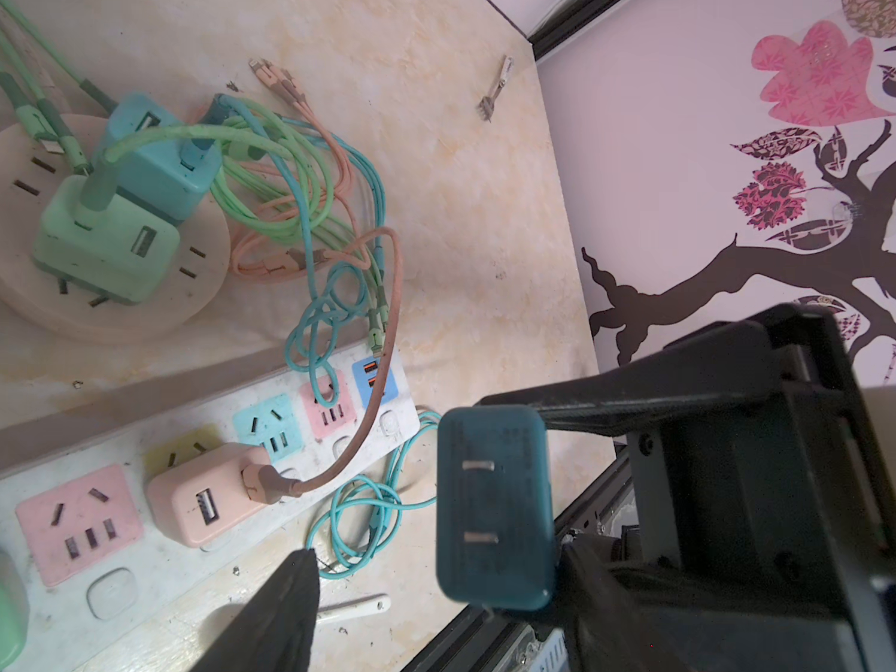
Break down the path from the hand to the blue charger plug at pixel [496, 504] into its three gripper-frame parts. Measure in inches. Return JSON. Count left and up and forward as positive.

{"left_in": -0.6, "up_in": 0.7, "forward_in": 0.2}

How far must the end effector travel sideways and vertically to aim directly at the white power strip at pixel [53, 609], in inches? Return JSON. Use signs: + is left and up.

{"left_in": 5.8, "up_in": -2.7}

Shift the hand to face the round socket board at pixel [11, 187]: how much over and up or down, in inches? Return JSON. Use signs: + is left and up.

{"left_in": 7.0, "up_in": 2.6}

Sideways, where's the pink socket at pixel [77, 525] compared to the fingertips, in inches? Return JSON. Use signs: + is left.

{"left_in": 5.8}

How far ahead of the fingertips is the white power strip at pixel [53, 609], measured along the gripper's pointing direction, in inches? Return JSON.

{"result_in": 1.4}

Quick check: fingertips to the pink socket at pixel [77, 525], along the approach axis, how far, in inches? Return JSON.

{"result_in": 2.2}

